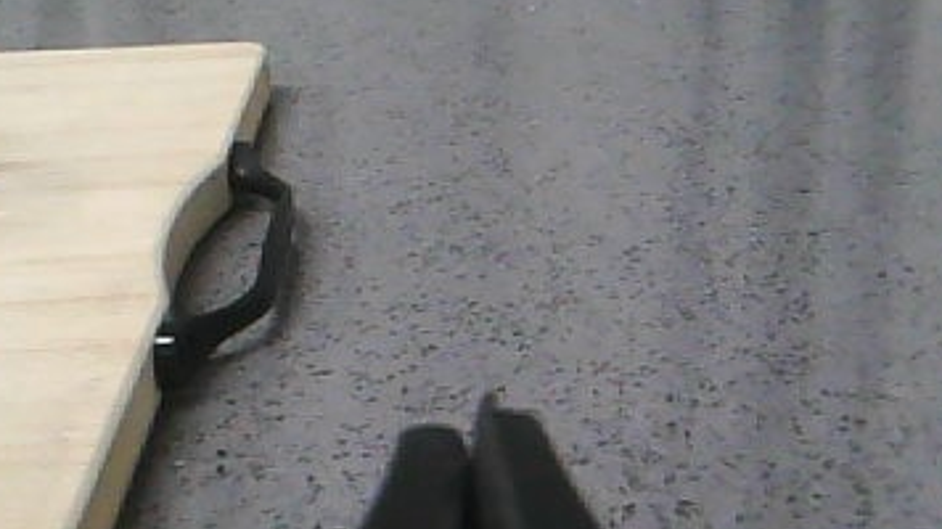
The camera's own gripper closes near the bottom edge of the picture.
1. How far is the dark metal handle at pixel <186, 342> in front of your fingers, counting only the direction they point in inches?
6.1 in.
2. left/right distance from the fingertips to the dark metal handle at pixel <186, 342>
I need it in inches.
2.5 in left.
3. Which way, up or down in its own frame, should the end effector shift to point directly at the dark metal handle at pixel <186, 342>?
Down.
